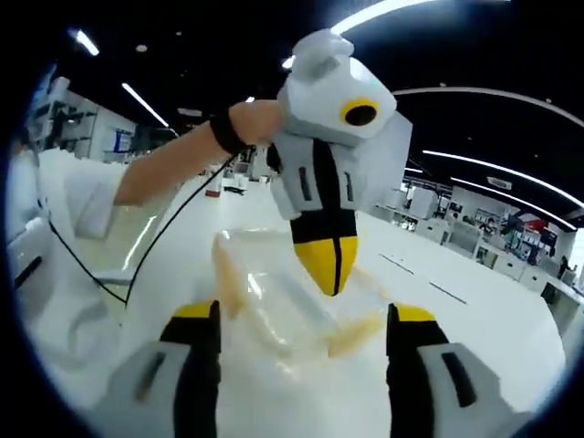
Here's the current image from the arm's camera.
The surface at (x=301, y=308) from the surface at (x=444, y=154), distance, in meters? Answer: Approximately 5.112 m.
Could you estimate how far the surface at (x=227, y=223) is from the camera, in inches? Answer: That's 19.0 in.
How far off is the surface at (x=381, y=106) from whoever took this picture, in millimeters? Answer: It's roughly 100 mm from the lens.
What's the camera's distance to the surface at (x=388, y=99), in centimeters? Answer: Maybe 9.8 cm.
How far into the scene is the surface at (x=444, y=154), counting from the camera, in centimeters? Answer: Depth: 353.4 cm.
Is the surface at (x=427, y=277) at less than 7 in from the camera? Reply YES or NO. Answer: NO.
